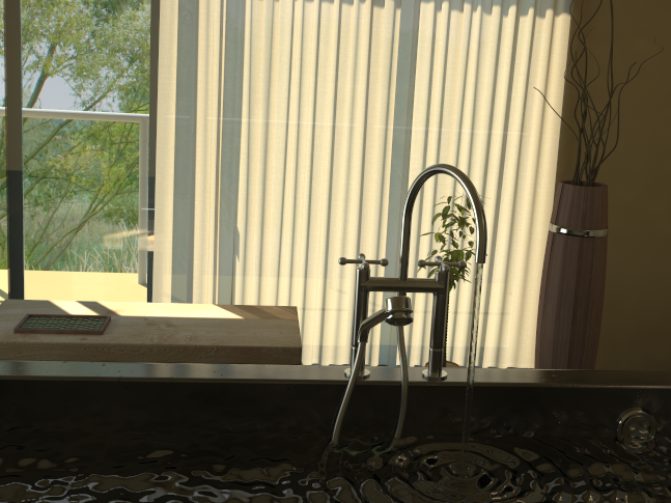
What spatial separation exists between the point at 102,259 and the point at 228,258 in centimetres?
61

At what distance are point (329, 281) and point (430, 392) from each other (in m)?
2.19

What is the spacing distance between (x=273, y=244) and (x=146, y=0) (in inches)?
46.5

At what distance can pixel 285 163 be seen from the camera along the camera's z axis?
3.95m

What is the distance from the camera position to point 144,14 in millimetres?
3973

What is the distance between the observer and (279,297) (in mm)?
4070

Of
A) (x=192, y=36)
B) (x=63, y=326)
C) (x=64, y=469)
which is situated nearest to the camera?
(x=64, y=469)

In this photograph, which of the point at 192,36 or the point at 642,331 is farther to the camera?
the point at 642,331

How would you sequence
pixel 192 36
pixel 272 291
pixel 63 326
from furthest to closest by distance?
1. pixel 272 291
2. pixel 192 36
3. pixel 63 326

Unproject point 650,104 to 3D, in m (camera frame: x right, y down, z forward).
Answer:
(1.41, -0.66, 4.05)

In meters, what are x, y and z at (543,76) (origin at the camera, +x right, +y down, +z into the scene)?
(0.91, -0.76, 3.96)

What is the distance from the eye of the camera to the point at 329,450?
182 centimetres

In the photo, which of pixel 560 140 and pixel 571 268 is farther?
pixel 560 140

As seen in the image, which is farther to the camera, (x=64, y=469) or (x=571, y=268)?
(x=571, y=268)

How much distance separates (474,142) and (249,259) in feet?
3.63

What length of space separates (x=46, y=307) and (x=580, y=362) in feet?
6.61

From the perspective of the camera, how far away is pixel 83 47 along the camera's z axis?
13.1 ft

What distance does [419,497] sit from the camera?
164 cm

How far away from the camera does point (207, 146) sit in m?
3.91

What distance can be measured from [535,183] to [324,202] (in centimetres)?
95

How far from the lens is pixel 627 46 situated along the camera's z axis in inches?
157

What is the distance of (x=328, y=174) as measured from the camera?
3986 mm

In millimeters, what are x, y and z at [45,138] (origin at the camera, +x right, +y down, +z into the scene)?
(-1266, -494, 4055)
